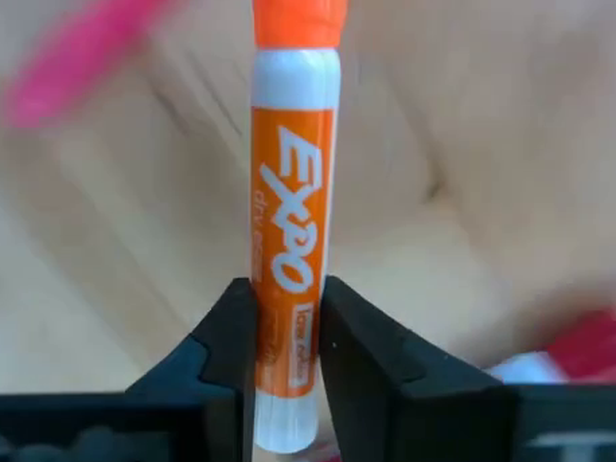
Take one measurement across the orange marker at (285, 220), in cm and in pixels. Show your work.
Physical size ≈ 1.5 cm
Edges: (250, 220), (328, 221)
Size in pixels = √((328 - 250)² + (221 - 220)²) = 78 px
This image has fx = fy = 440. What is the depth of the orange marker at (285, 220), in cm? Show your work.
Distance from the camera = focal length × physical size / size in pixels = 440 × 1.5 / 78 = 8.5 cm
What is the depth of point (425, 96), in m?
0.11
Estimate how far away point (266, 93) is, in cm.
7.7
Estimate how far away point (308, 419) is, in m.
0.10
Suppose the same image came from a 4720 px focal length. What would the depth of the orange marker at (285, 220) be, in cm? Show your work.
Distance from the camera = focal length × physical size / size in pixels = 4720 × 1.5 / 78 = 90.8 cm
